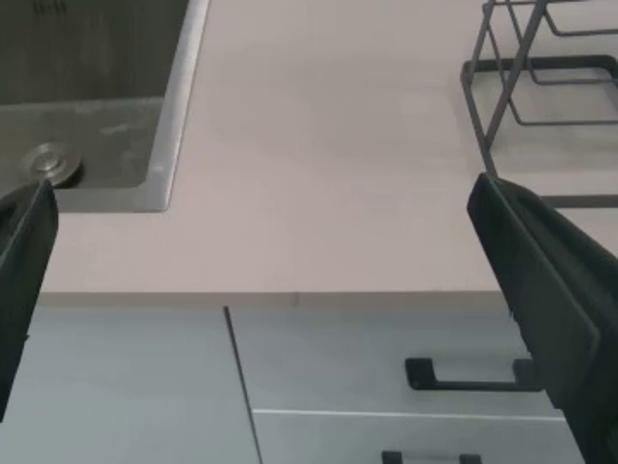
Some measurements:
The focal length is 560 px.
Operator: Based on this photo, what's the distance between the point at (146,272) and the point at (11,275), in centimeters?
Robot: about 22.4 cm
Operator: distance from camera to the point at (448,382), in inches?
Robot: about 17.6 in
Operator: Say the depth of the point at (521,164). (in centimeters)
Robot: about 37.2 cm
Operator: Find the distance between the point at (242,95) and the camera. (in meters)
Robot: about 0.412 m
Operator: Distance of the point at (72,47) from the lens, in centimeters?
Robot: about 62.6 cm
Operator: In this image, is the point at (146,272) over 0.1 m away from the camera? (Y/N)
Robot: Y
